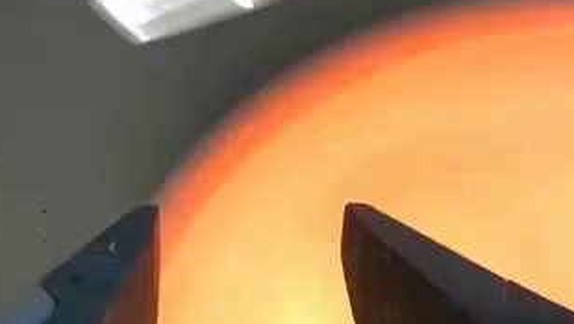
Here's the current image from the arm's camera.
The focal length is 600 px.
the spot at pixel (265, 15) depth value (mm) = 198
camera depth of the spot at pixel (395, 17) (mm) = 197
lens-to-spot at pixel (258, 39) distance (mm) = 200
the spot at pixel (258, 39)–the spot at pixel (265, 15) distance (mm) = 8
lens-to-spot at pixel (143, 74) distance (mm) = 203
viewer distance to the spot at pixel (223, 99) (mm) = 203
